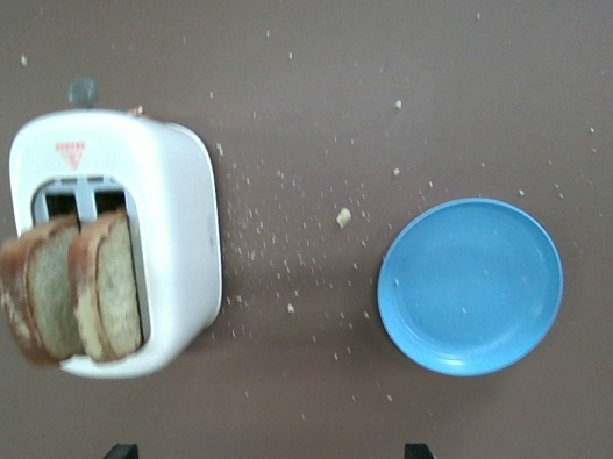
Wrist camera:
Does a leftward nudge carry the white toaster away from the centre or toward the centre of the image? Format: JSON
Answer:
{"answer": "away from the centre"}
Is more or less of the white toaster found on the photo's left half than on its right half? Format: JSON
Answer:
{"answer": "more"}
